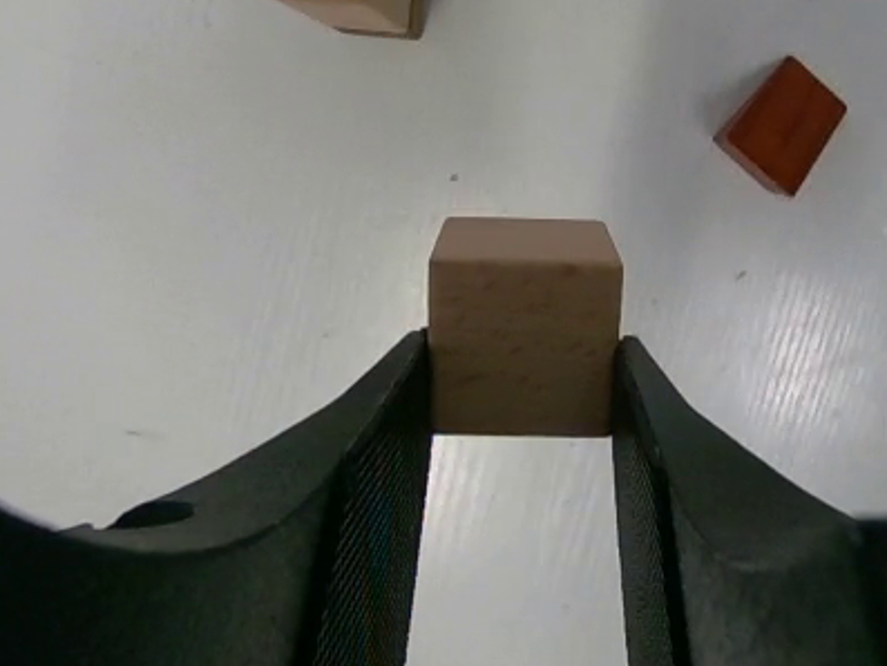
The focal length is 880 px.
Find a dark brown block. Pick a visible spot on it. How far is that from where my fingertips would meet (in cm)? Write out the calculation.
Where the fingertips would meet: at (522, 353), depth ~ 14.9 cm
Dark brown block: at (776, 137), depth ~ 29.2 cm
Forward = object depth - fingertip depth = 29.2 - 14.9 = 14.3 cm
Right of the fingertips ~ 7.9 cm
Down from the fingertips ~ -5.5 cm
Distance = sqrt(forward**2 + right**2 + down**2) = sqrt(14.3**2 + 7.9**2 + (-5.5)**2) = 17.2 cm
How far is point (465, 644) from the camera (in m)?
0.35
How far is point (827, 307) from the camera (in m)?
0.33
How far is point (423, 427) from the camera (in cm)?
13.4
